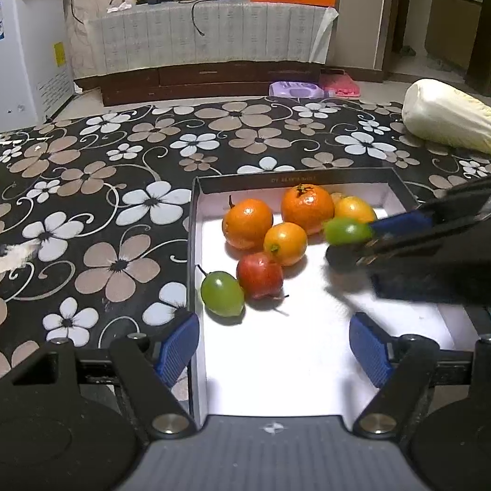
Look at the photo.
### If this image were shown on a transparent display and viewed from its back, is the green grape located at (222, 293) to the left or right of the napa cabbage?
Right.

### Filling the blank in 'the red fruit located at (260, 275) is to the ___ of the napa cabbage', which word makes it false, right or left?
Right.

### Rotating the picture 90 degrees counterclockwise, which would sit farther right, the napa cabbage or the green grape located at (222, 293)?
The green grape.

